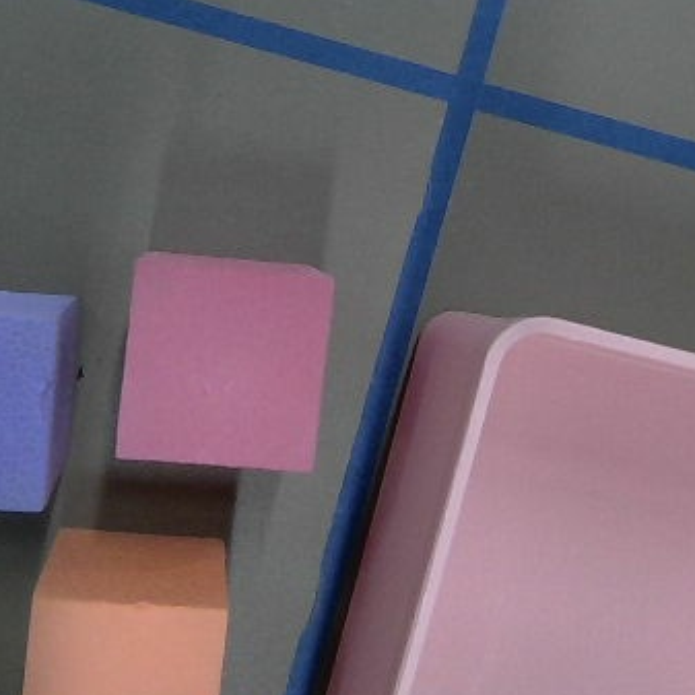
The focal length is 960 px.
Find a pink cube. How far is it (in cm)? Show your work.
Position in the image: (227, 333)
Edges: (216, 464), (234, 261)
Span in the image = √((234 − 216)² + (464 − 261)²) = 204 px
Physical span ≈ 6.1 cm
Depth = focal length × physical span / span in the image = 960 × 6.1 / 204 = 28.7 cm
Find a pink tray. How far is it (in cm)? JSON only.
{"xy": [640, 551], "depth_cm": 35.2}
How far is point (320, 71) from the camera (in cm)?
33.8
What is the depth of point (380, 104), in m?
0.340
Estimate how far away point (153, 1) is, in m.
0.332
